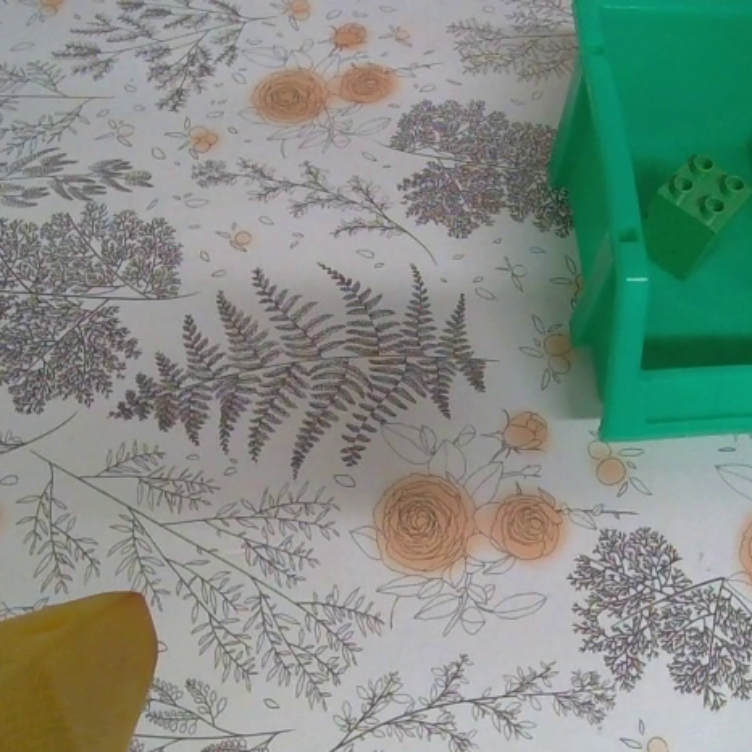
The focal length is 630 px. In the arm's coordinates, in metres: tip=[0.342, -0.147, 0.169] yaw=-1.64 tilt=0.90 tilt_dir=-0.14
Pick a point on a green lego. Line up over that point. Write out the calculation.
Green lego: at (701, 208)
Where the gripper would land: (432, 659)
Gap right in the picture ~ 0.112 m
Gap up in the picture ~ 0.173 m
Picture right, in the arm's axes = (cos(yaw), sin(yaw)) = (cos(-1.64), sin(-1.64)) = (-0.069, -0.998)
Picture up, in the arm's axes = (-sin(yaw), cos(yaw)) = (0.998, -0.069)
Move = gap right * picture right + gap up * picture up = 0.112 * (-0.069, -0.998) + 0.173 * (0.998, -0.069) = (0.165, -0.124) m
Goal = tip + move = (0.342, -0.147) + (0.165, -0.124) = (0.507, -0.271) m
Length of the move = sqrt(0.165**2 + (-0.124)**2) = 0.206 m
Lined up already (within 0.02 m)? 0.206 >= 0.02, so no
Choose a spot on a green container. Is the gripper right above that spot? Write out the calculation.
Green container: at (626, 305)
Where the gripper would land: (432, 659)
Gap right in the picture ~ 0.063 m
Gap up in the picture ~ 0.106 m
Picture right, in the arm's axes = (cos(yaw), sin(yaw)) = (cos(-1.64), sin(-1.64)) = (-0.069, -0.998)
Picture up, in the arm's axes = (-sin(yaw), cos(yaw)) = (0.998, -0.069)
Move = gap right * picture right + gap up * picture up = 0.063 * (-0.069, -0.998) + 0.106 * (0.998, -0.069) = (0.101, -0.070) m
Goal = tip + move = (0.342, -0.147) + (0.101, -0.070) = (0.443, -0.217) m
Length of the move = sqrt(0.101**2 + (-0.070)**2) = 0.123 m
Lined up (within 0.02 m)? 0.123 >= 0.02, so no
